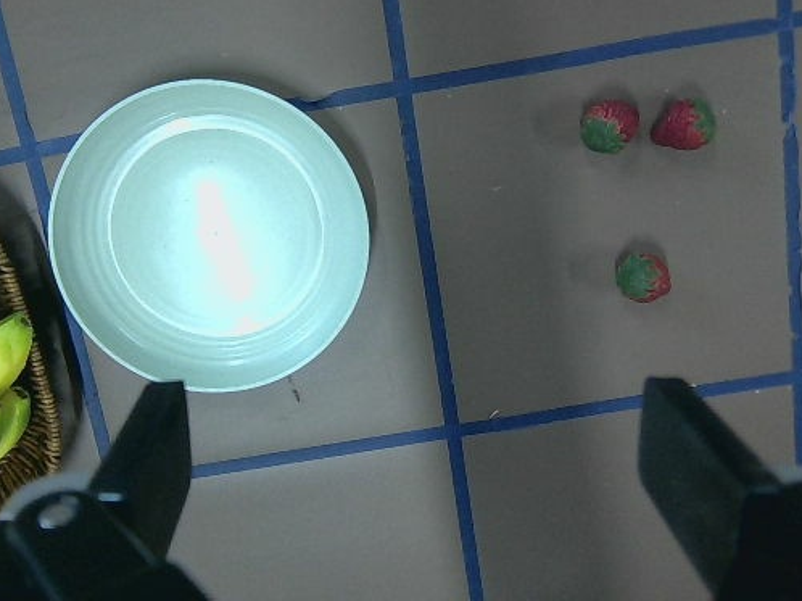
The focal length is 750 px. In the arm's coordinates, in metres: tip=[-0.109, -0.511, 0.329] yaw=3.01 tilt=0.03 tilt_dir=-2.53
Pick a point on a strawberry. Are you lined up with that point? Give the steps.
Strawberry: pixel (609, 124)
Spot straight below the gripper: (376, 179)
Error right in the picture ≈ 0.138 m
Error up in the picture ≈ 0.034 m
Picture right, in the arm's axes = (cos(yaw), sin(yaw)) = (cos(3.01), sin(3.01)) = (-0.991, 0.131)
Picture up, in the arm's axes = (-sin(yaw), cos(yaw)) = (-0.131, -0.991)
Move = error right × picture right + error up × picture up = 0.138 × (-0.991, 0.131) + 0.034 × (-0.131, -0.991) = (-0.141, -0.016) m
Goal = tip + move = (-0.109, -0.511) + (-0.141, -0.016) = (-0.250, -0.527) m
Distance to move = √((-0.141)² + (-0.016)²) = 0.142 m
Lined up (within 0.02 m)? 0.142 ≥ 0.02, so no
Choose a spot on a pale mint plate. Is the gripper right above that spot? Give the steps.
Pale mint plate: pixel (208, 215)
Spot straight below the gripper: (376, 179)
Error right in the picture ≈ -0.106 m
Error up in the picture ≈ -0.020 m
Picture right, in the arm's axes = (cos(yaw), sin(yaw)) = (cos(3.01), sin(3.01)) = (-0.991, 0.131)
Picture up, in the arm's axes = (-sin(yaw), cos(yaw)) = (-0.131, -0.991)
Move = error right × picture right + error up × picture up = -0.106 × (-0.991, 0.131) + (-0.020) × (-0.131, -0.991) = (0.108, 0.006) m
Goal = tip + move = (-0.109, -0.511) + (0.108, 0.006) = (-0.001, -0.505) m
Distance to move = √(0.108² + 0.006²) = 0.108 m
Lined up (within 0.02 m)? 0.108 ≥ 0.02, so no
